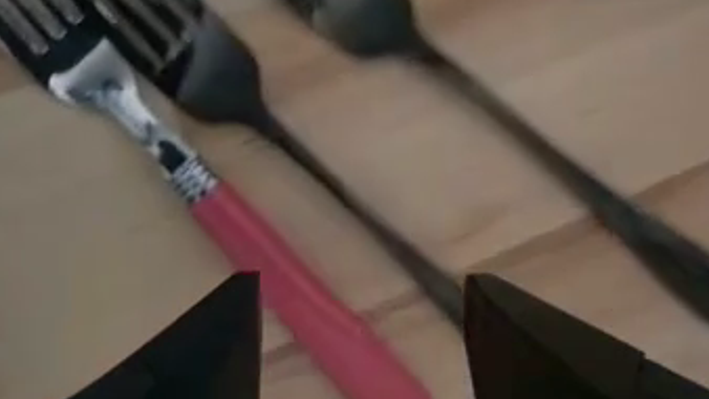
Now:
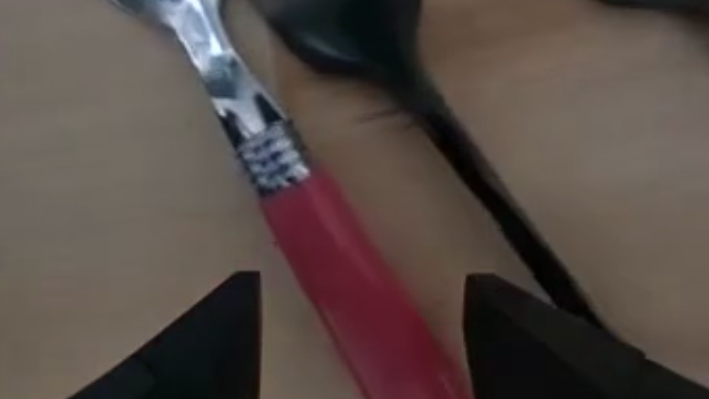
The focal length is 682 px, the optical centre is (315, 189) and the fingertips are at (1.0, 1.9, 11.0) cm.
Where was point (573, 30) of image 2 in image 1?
[344, 76]
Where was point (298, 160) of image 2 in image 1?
[209, 177]
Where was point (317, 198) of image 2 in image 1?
[225, 197]
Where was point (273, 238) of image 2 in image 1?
[198, 230]
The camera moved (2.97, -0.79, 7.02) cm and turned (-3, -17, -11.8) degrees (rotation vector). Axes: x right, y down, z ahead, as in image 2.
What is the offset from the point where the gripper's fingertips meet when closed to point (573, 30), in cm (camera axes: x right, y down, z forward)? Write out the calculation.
In image 1: (344, 76)
Lens distortion: small
With the camera's turn undone = (344, 76) rotated by (3, 17, 11.8) degrees = (585, 61)
Parallax in y = 61 − 30 = 31 px
Pixels from centre = 61 − 189 = -128 px
Depth = (focal length × move down − pixels from centre × move ahead) ÷ parallax = (682 × (-0.79) − (-128) × 7.02) ÷ 31 = (-538.78 − (-898.56)) ÷ 31 = 359.78 ÷ 31 = 11.6 cm
Right of the camera = (x − centre x) × depth ÷ focal length = (573 − 315) × 11.6 ÷ 682 = 4.4 cm
Down from the camera = (y − centre y) × depth ÷ focal length = (30 − 189) × 11.6 ÷ 682 = -2.7 cm
From the fingertips = (right, down, depth) − fingertips = (4.4, -2.7, 11.6) − (1.0, 1.9, 11.0) = (3.4, -4.6, 0.6) cm
Between the fingers? no
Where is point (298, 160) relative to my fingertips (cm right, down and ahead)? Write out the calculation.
In image 1: (209, 177)
Lens distortion: small
With the camera's turn undone = (209, 177) rotated by (3, 17, 11.8) degrees = (420, 141)
Parallax in x = 420 − 298 = 122 px
Pixels from centre = 420 − 315 = 105 px
Depth = (focal length × move right − pixels from centre × move ahead) ÷ parallax = (682 × 2.97 − 105 × 7.02) ÷ 122 = (2025.54 − 737.1) ÷ 122 = 1288.44 ÷ 122 = 10.6 cm
Right of the camera = (x − centre x) × depth ÷ focal length = (298 − 315) × 10.6 ÷ 682 = -0.3 cm
Down from the camera = (y − centre y) × depth ÷ focal length = (160 − 189) × 10.6 ÷ 682 = -0.5 cm
From the fingertips = (right, down, depth) − fingertips = (-0.3, -0.5, 10.6) − (1.0, 1.9, 11.0) = (-1.3, -2.4, -0.4) cm
Between the fingers? no
